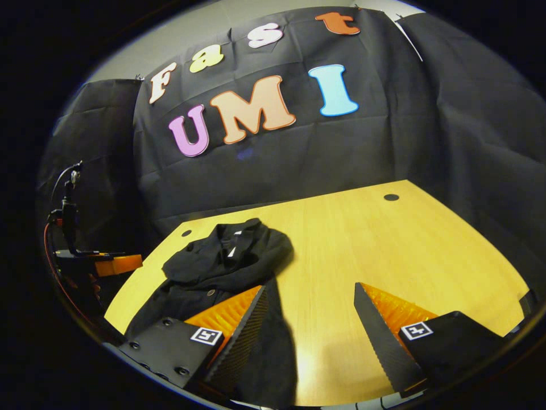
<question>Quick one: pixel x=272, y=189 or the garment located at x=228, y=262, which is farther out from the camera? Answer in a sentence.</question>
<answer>Out of the garment located at x=228, y=262 and pixel x=272, y=189, the one further from the camera is pixel x=272, y=189.</answer>
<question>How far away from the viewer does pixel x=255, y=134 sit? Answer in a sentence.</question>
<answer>In camera coordinates, pixel x=255, y=134 has a depth of 80.7 cm.</answer>
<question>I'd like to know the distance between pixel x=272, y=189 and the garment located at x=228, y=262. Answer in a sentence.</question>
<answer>The distance of pixel x=272, y=189 from the garment located at x=228, y=262 is about 53.3 cm.</answer>
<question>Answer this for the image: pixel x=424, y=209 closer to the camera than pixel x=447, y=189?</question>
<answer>yes</answer>
